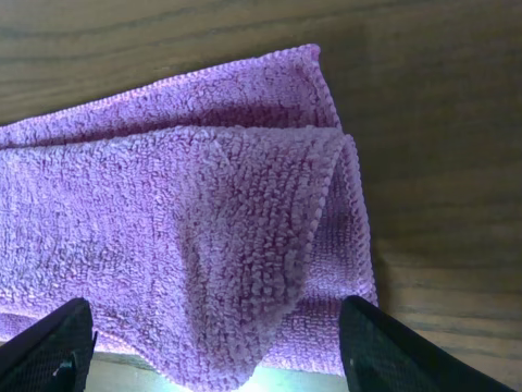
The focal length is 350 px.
Wrist-cam up/down from the gripper's centerline toward the purple cloth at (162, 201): Up.
the purple cloth offset from the fingertips along pointing direction: 41mm.
the purple cloth horizontal offset from tool tip: Left by 17mm.
